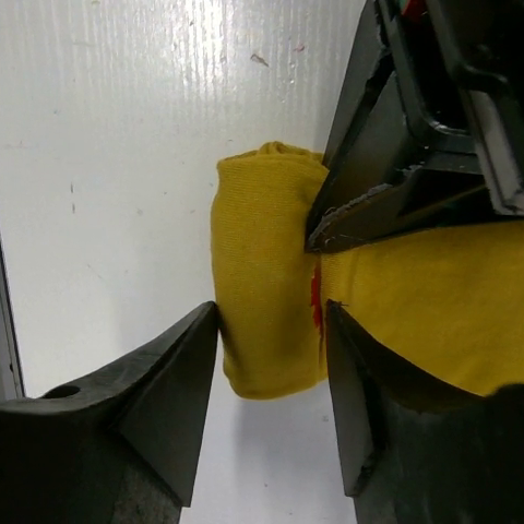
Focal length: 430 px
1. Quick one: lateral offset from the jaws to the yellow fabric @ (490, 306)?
8.4 centimeters right
